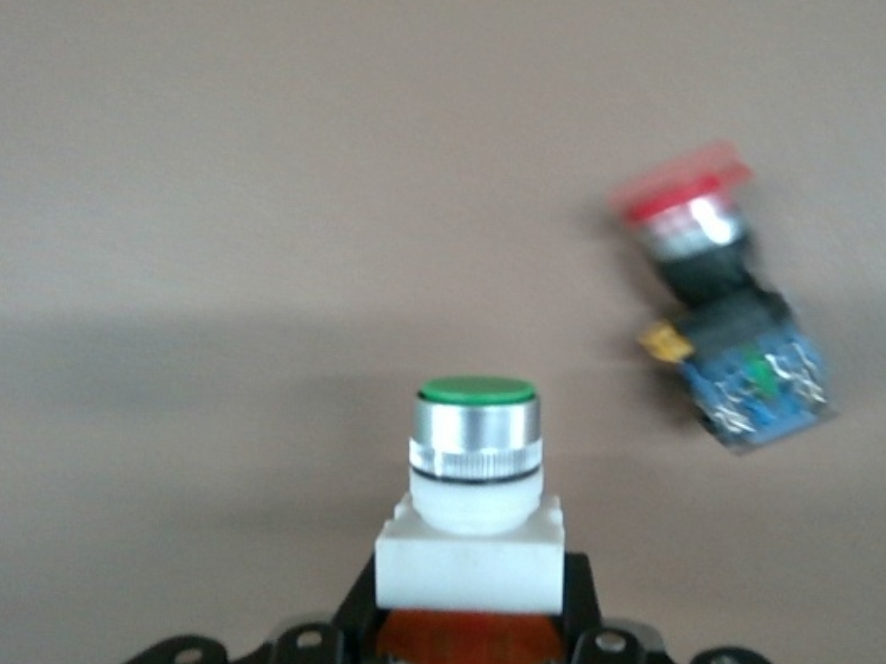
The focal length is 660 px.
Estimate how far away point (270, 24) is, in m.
0.198
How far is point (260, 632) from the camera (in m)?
0.219
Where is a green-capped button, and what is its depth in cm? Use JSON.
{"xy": [467, 390], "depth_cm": 13.0}
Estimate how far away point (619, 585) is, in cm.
21.5
